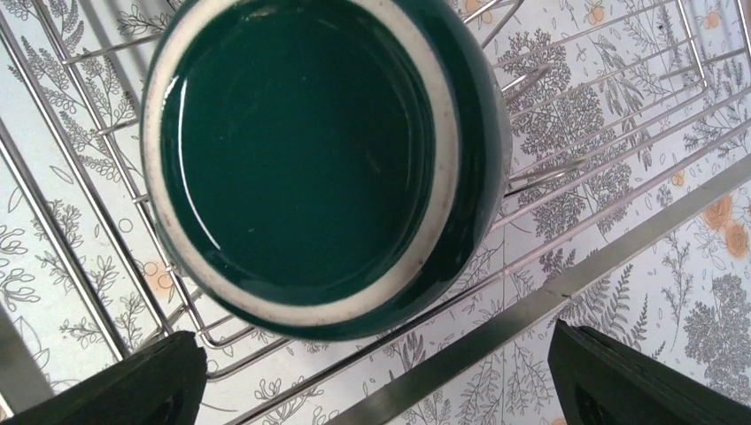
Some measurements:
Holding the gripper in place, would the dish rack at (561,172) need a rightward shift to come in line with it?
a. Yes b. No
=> b
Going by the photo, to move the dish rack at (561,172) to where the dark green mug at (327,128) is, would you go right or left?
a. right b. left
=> b
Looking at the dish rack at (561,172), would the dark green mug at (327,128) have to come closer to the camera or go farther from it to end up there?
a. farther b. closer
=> a
